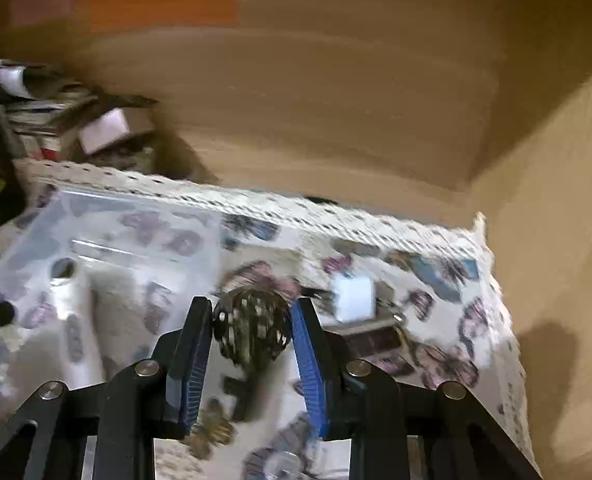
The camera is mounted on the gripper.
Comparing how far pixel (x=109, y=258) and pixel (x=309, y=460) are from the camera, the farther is pixel (x=109, y=258).
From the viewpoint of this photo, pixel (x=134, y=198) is 335 mm away.
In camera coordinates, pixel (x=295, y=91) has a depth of 342 mm.
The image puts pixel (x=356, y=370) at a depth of 80 mm.
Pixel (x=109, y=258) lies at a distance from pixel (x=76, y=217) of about 83 mm.
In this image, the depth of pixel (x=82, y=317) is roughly 205 mm.
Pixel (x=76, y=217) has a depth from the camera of 303 mm.
